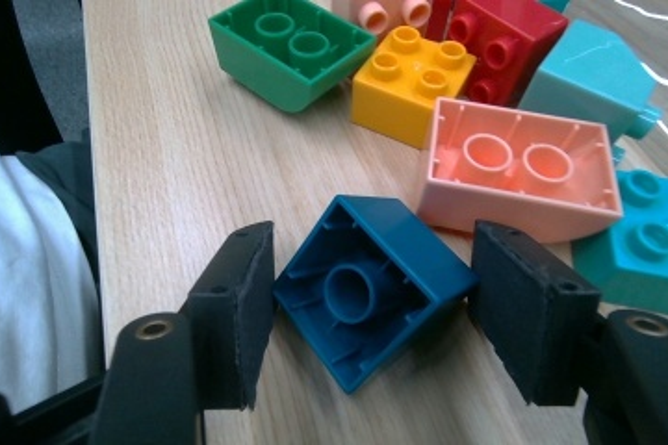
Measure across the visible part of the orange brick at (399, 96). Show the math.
Actual size ~ 3.4 cm
Edge pixels: (382, 132), (428, 41)
Size in pixels = sqrt((428 - 382)**2 + (132 - 41)**2) = 102 px
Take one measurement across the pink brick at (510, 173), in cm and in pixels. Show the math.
Actual size ~ 4.7 cm
Edge pixels: (430, 161), (617, 190)
Size in pixels = sqrt((617 - 430)**2 + (190 - 161)**2) = 189 px
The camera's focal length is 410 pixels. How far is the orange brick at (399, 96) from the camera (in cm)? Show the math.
Depth = focal length * actual size / size in pixels = 410 * 3.4 / 102 = 13.7 cm
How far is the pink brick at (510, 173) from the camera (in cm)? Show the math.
Depth = focal length * actual size / size in pixels = 410 * 4.7 / 189 = 10.2 cm
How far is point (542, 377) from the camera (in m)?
0.07
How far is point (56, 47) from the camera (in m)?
1.03
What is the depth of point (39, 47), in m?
1.03
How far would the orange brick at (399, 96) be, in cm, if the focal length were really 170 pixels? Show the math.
Depth = focal length * actual size / size in pixels = 170 * 3.4 / 102 = 5.7 cm
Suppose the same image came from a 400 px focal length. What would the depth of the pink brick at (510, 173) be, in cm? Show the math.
Depth = focal length * actual size / size in pixels = 400 * 4.7 / 189 = 9.9 cm
